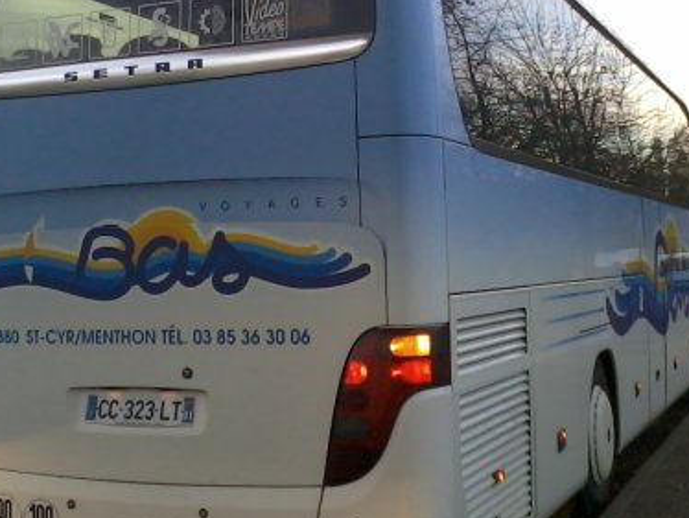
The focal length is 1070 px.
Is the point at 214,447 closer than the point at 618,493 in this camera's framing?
Yes

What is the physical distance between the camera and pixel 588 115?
7.03 m

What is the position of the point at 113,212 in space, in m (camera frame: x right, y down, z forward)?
(-0.97, -0.19, 4.50)

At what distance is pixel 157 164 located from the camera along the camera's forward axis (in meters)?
4.42

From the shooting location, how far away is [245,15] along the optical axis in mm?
4349

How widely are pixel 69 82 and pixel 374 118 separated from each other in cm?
144

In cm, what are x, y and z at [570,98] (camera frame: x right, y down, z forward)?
(139, -99, 657)

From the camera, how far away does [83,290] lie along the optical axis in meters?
4.55

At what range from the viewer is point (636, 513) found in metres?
6.68

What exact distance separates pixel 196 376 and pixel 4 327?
3.27ft

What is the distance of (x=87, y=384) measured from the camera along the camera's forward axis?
14.9 feet

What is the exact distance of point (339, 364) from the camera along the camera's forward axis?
162 inches

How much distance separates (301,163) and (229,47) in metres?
0.59

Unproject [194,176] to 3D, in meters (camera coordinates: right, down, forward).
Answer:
(-0.61, -0.34, 4.35)

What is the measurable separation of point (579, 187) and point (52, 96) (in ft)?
10.4

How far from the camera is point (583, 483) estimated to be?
6.29 m

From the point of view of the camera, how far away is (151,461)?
4.38 metres

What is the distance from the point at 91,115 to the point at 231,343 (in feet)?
3.89

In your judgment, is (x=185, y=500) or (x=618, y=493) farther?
(x=618, y=493)

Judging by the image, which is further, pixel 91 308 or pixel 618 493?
pixel 618 493

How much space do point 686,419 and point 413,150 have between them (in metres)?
7.08
